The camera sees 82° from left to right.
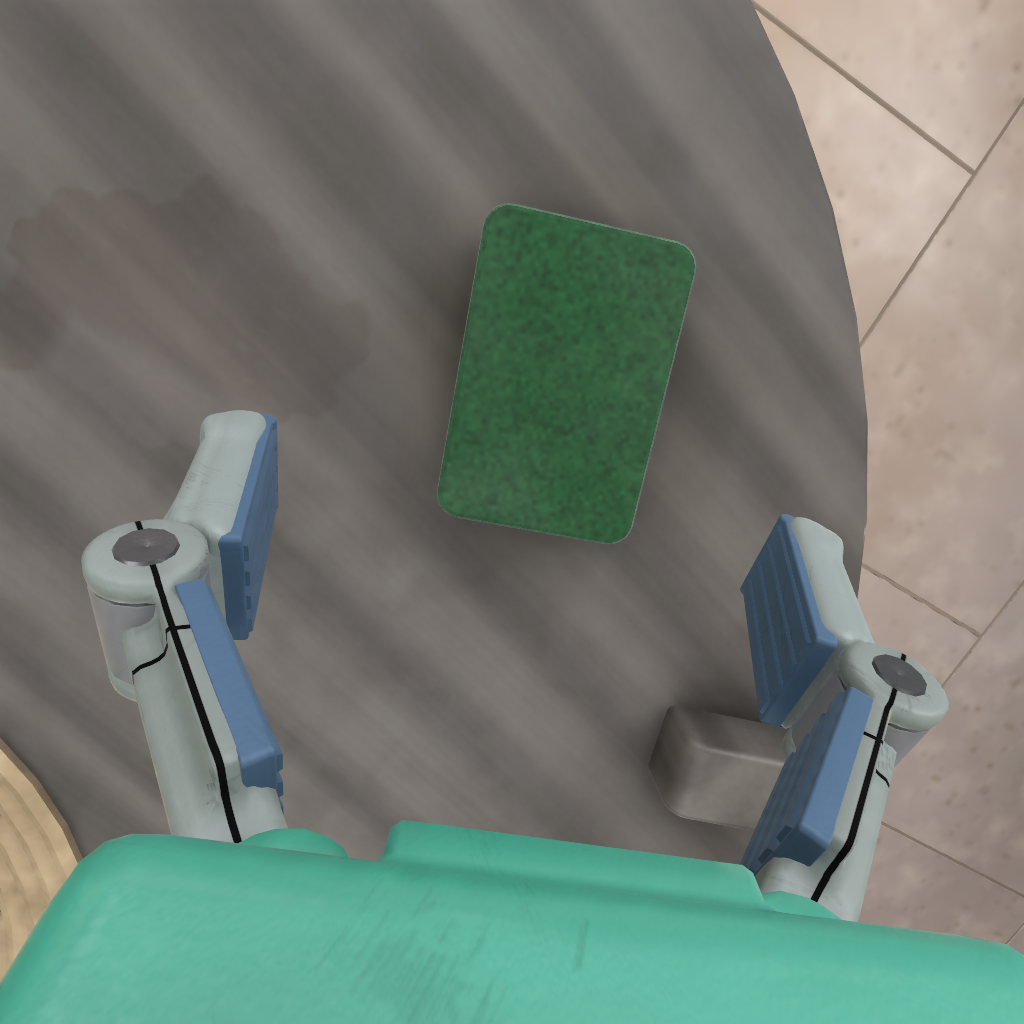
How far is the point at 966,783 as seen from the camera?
90.2 centimetres

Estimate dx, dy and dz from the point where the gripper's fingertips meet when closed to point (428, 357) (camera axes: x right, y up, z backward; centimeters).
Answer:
(-3.3, 5.6, -8.0)

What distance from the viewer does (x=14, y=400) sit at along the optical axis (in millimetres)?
203

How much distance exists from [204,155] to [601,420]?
15.4 centimetres

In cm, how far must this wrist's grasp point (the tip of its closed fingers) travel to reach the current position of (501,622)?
11.2

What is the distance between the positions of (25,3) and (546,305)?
183 millimetres

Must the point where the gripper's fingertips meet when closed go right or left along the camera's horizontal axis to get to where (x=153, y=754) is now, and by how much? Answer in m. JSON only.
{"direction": "left", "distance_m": 0.043}

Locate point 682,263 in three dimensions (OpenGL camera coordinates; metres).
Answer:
(0.051, 0.074, -0.174)

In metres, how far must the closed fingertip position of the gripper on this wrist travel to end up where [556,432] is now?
0.063

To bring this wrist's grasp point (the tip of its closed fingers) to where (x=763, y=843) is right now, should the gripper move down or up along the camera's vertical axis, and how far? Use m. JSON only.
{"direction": "down", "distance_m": 0.042}

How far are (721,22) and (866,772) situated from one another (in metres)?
0.223

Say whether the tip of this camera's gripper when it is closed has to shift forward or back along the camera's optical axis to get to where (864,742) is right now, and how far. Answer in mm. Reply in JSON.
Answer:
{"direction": "back", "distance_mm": 48}

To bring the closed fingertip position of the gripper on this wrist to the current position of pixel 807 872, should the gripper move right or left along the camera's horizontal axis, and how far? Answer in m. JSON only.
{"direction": "right", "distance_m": 0.030}

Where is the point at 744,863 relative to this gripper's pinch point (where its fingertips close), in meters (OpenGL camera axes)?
(0.028, -0.046, 0.048)

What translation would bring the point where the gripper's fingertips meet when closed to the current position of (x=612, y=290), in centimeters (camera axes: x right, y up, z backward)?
(2.7, 6.8, -4.8)

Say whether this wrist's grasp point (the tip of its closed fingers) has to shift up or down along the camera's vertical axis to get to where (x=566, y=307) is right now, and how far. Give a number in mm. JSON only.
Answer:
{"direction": "up", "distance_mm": 63}

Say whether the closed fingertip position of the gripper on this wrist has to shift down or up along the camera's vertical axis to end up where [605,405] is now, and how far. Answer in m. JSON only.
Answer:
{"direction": "up", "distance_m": 0.035}

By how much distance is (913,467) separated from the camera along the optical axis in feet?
2.571

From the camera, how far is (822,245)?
20.6cm

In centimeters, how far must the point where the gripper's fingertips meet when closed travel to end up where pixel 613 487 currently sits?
6.9
